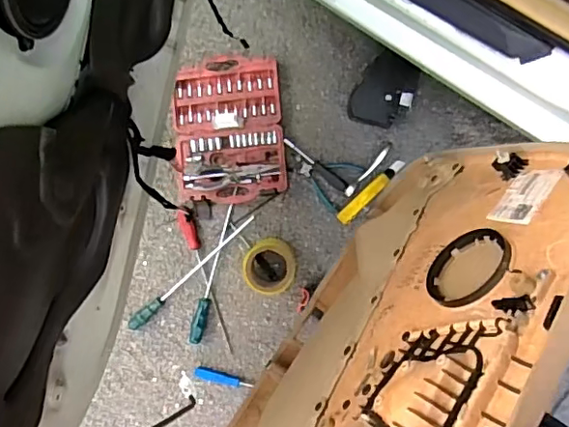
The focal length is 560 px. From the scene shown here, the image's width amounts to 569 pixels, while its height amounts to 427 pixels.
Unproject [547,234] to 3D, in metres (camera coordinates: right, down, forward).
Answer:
(0.287, 0.023, 0.592)

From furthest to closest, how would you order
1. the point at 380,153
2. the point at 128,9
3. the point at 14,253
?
the point at 380,153, the point at 128,9, the point at 14,253

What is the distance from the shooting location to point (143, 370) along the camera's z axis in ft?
4.274

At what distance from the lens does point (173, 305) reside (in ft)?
4.209

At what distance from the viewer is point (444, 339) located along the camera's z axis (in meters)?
0.587

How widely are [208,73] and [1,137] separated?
747mm

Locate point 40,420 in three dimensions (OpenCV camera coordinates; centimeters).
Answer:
(-30.6, 26.0, 71.5)

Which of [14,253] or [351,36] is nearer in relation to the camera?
[14,253]

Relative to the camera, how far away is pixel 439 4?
2.786 ft

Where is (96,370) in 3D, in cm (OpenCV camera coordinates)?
(-27.5, 22.9, 82.9)

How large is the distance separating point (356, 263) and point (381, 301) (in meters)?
0.163

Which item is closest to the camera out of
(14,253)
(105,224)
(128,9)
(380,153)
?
(14,253)

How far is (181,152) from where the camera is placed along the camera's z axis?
1235 millimetres

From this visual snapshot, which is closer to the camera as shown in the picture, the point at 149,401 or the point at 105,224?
the point at 105,224

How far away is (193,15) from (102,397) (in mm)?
899

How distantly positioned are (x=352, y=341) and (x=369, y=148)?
0.557m

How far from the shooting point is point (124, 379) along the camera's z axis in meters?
1.312

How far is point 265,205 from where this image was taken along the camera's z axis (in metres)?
1.234

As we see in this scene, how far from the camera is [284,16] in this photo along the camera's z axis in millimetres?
1223

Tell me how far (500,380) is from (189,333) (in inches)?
34.73

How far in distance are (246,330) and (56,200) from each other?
0.730 m

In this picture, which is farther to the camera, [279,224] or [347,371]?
[279,224]

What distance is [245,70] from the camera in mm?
1218
